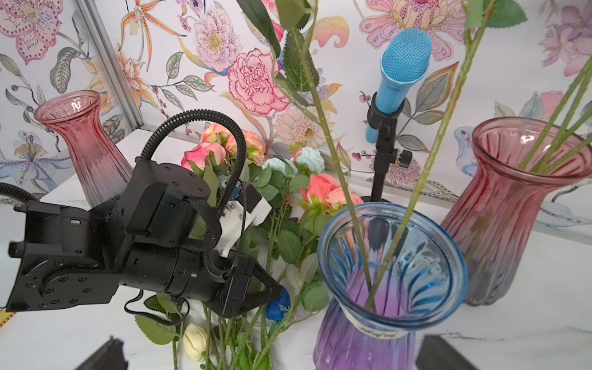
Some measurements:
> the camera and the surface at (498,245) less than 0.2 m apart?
Nope
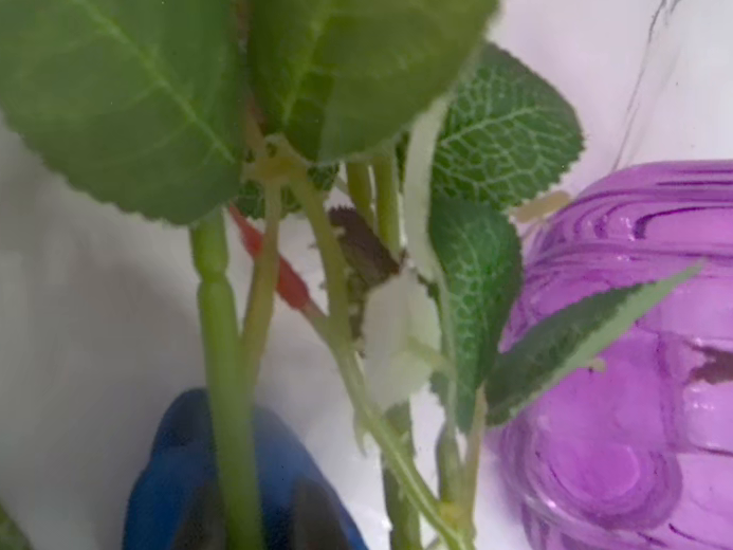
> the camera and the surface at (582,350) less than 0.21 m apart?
Yep
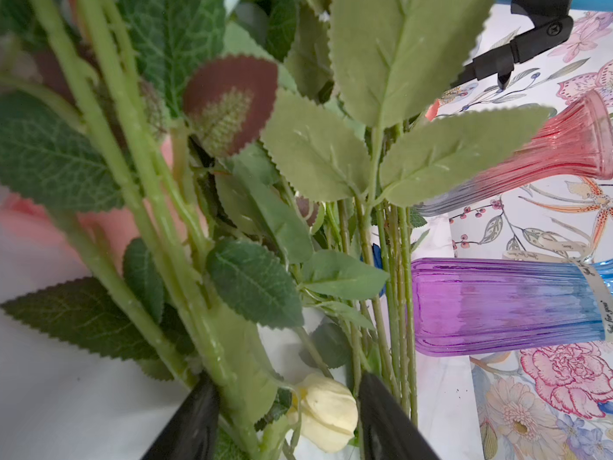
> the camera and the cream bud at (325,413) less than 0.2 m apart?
Yep
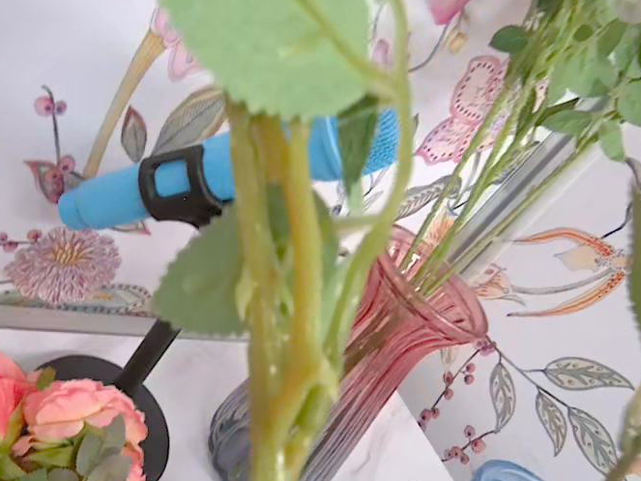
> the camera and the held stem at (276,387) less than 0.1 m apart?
Yep
